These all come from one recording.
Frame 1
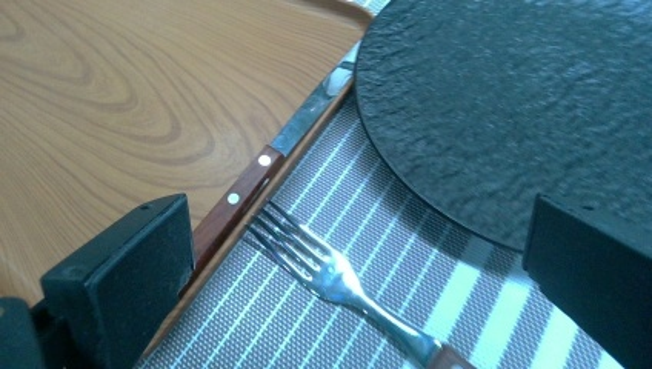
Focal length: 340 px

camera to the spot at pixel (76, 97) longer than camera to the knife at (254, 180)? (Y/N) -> Y
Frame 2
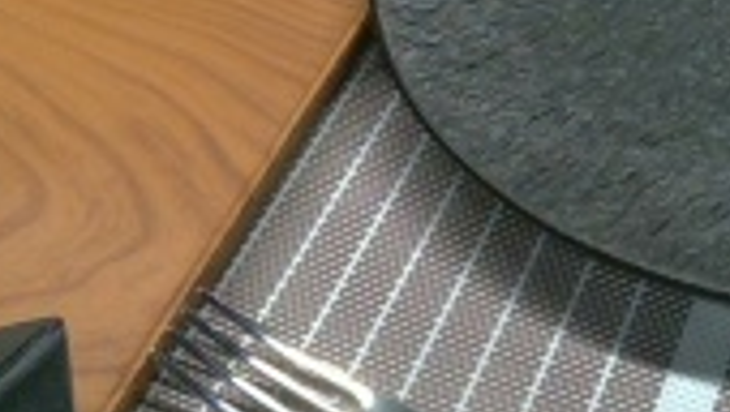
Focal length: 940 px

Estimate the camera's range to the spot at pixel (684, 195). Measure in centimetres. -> Roughly 20.1 cm
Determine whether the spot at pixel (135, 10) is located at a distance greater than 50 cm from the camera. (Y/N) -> N
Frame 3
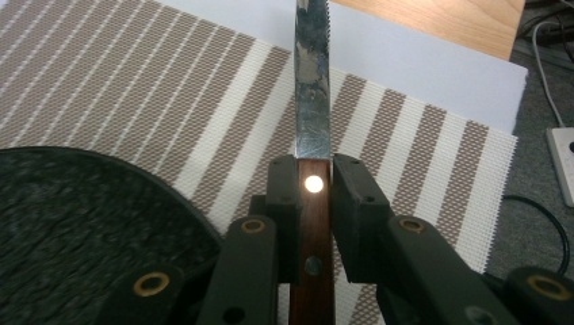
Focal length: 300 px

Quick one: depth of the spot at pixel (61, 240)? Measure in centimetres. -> Roughly 12.6 cm
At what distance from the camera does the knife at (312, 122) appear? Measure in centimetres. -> Roughly 9.5 cm
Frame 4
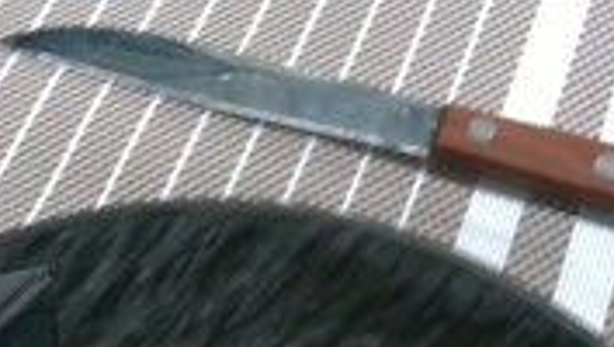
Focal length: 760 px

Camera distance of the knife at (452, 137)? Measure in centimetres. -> Roughly 15.8 cm
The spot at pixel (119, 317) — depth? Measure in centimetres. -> Roughly 13.8 cm
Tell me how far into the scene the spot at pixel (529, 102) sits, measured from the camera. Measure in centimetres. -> Roughly 17.2 cm
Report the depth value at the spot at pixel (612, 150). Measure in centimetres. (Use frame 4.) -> Roughly 15.4 cm
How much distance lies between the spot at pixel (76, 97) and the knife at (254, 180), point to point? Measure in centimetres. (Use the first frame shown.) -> Roughly 15.8 cm
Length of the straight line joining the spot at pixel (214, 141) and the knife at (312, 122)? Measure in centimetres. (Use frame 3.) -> Roughly 7.4 cm
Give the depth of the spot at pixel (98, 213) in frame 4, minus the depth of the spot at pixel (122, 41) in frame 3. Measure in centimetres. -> -3.1 cm
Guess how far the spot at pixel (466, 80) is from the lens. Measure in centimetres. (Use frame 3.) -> Roughly 16.2 cm
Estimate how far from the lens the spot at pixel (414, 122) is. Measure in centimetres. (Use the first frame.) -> Roughly 18.4 cm
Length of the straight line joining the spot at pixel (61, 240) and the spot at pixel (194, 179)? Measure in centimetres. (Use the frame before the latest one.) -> Roughly 6.0 cm
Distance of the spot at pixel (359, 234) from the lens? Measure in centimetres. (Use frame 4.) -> Roughly 13.4 cm
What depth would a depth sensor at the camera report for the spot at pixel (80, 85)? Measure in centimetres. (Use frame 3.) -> Roughly 16.3 cm
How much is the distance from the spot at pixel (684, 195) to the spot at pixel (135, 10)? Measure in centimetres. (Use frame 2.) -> Roughly 16.2 cm
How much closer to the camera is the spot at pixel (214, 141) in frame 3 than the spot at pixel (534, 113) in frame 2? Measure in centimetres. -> 6.6 cm
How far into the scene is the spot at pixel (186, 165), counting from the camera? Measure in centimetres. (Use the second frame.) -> Roughly 24.0 cm
